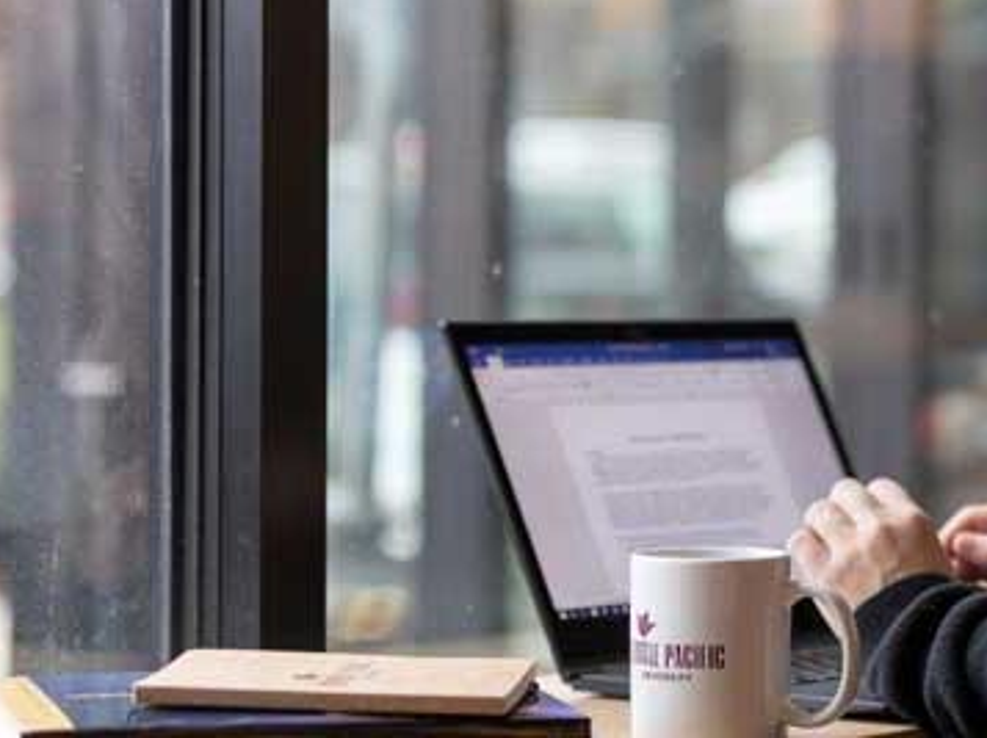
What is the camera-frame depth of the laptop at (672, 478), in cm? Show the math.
Edges: (489, 464), (850, 464)
True span across the line of sight ≈ 22.4 cm
Span in pixels = 850 - 489 = 361 px
Focal length ≈ 4450 px
Depth = focal length × true span / span in pixels = 4450 × 22.4 / 361 = 276.1 cm
